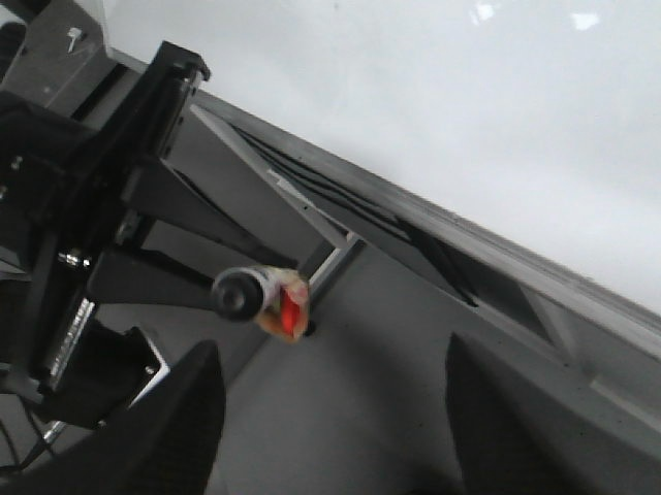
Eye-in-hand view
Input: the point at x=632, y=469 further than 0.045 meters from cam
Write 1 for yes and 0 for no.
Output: 1
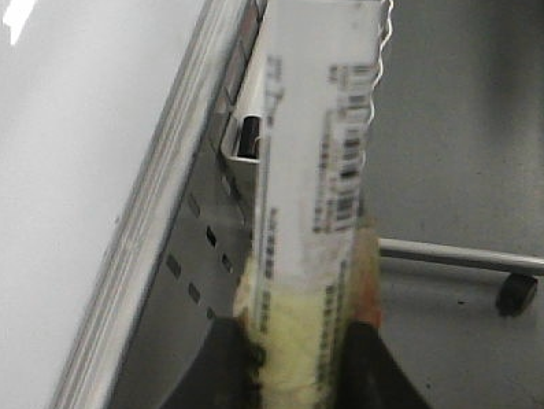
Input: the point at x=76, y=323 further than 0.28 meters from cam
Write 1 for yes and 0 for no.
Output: 0
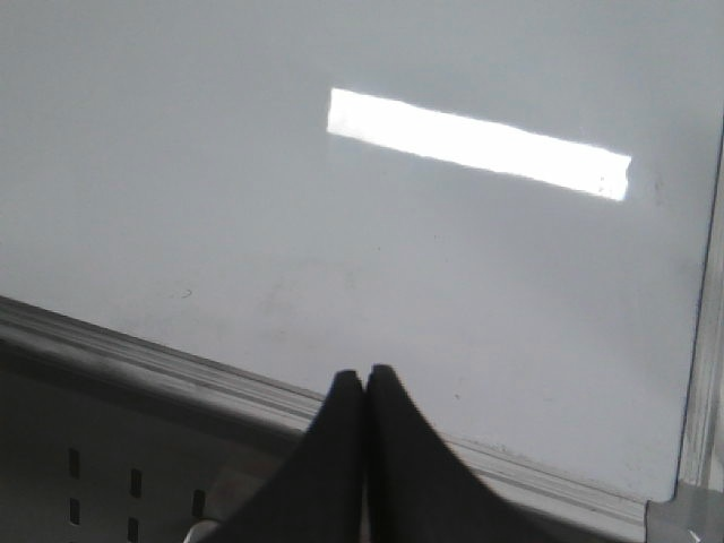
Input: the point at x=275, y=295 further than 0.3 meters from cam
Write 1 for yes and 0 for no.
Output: 0
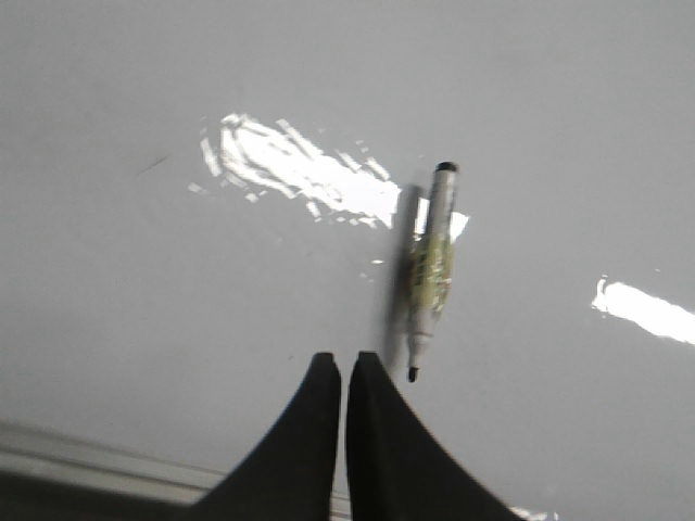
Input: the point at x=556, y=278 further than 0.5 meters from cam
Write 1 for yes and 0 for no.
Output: 0
